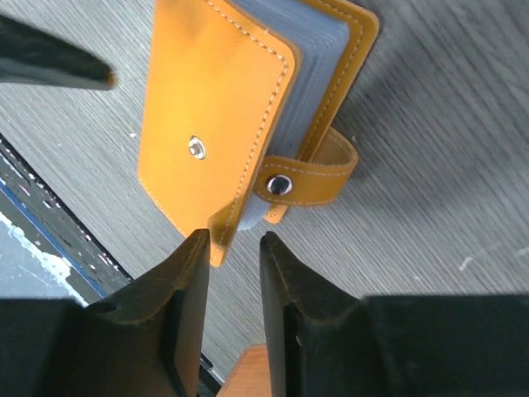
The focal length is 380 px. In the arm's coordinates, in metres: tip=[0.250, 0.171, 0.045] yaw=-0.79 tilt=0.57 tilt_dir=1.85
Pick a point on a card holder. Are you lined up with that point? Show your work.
Card holder: at (224, 63)
Where the gripper would land: (232, 238)
Offset right in the picture ≈ -0.002 m
Offset up in the picture ≈ 0.068 m
Picture right, in the arm's axes = (cos(yaw), sin(yaw)) = (cos(-0.79), sin(-0.79)) = (0.704, -0.710)
Picture up, in the arm's axes = (-sin(yaw), cos(yaw)) = (0.710, 0.704)
Move = offset right × picture right + offset up × picture up = -0.002 × (0.704, -0.710) + 0.068 × (0.710, 0.704) = (0.047, 0.049) m
Target = tip + move = (0.250, 0.171) + (0.047, 0.049) = (0.297, 0.220) m
Length of the move = √(0.047² + 0.049²) = 0.068 m
Lined up (within 0.02 m)? 0.068 ≥ 0.02, so no
